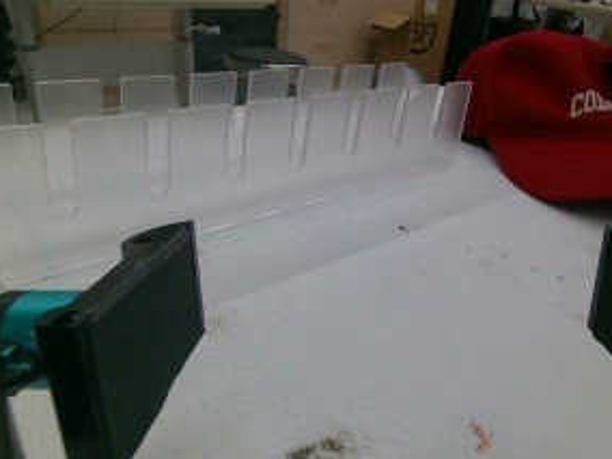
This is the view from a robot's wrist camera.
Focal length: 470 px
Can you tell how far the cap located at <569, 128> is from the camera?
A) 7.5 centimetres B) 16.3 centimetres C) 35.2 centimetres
C
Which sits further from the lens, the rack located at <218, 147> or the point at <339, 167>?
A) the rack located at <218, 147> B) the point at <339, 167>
B
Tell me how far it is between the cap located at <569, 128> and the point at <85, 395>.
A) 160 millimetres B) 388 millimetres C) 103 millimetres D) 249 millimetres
B
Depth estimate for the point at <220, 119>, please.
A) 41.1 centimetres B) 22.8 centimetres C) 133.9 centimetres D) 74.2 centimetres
B
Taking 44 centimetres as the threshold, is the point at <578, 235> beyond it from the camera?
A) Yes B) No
B
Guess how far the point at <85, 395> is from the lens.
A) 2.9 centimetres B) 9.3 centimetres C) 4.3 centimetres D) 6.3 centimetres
D
